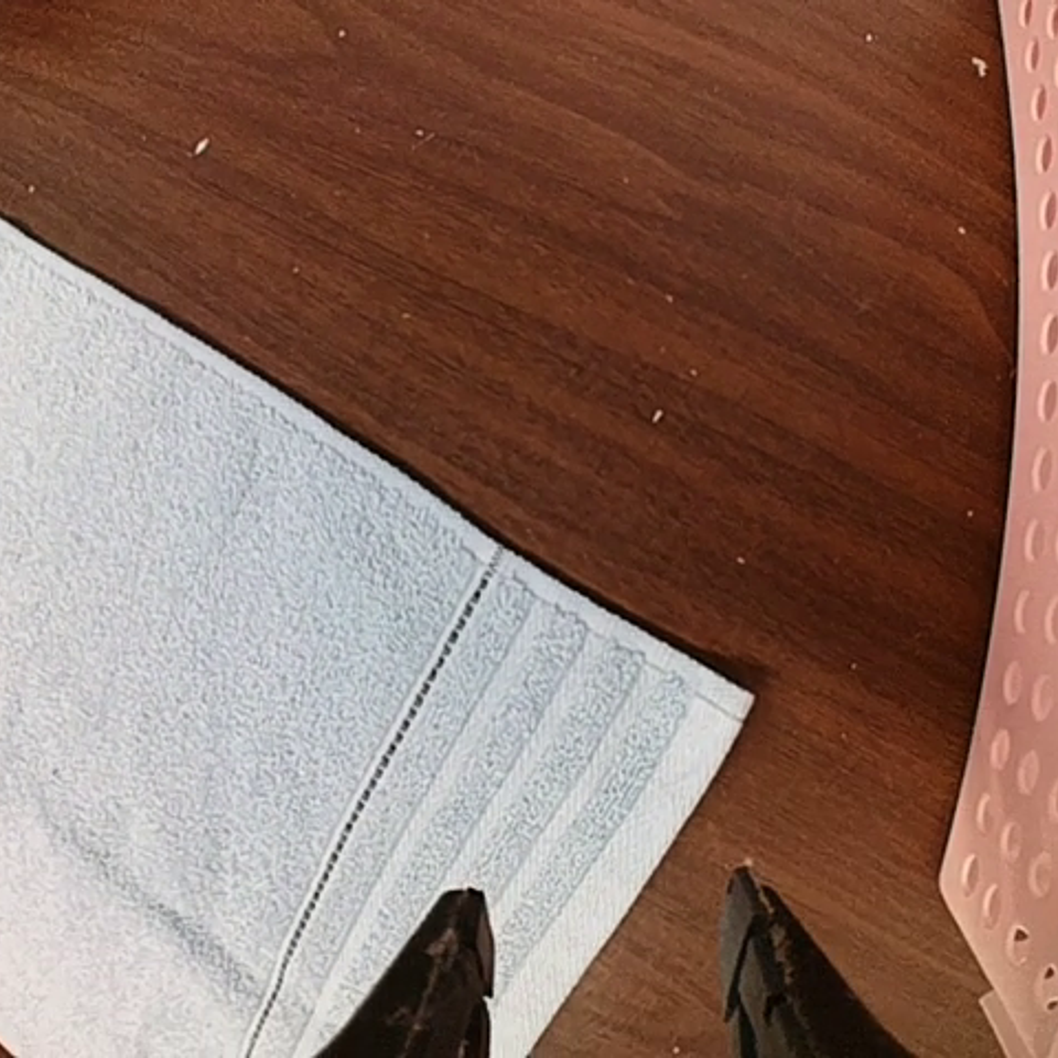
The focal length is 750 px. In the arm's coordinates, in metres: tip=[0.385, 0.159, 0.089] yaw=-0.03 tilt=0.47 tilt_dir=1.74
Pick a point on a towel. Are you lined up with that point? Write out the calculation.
Towel: at (223, 699)
Going straight down, the gripper lands at: (638, 775)
Error right in the image ≈ -0.109 m
Error up in the image ≈ 0.014 m
Image right, in the arm's axes = (cos(yaw), sin(yaw)) = (cos(-0.03), sin(-0.03)) = (1.000, -0.030)
Image up, in the arm's axes = (-sin(yaw), cos(yaw)) = (0.030, 1.000)
Move = error right × image right + error up × image up = -0.109 × (1.000, -0.030) + 0.014 × (0.030, 1.000) = (-0.109, 0.017) m
New position = tip + move = (0.385, 0.159) + (-0.109, 0.017) = (0.276, 0.176) m
Length of the move = √((-0.109)² + 0.017²) = 0.110 m
Lined up (within 0.02 m)? 0.110 ≥ 0.02, so no
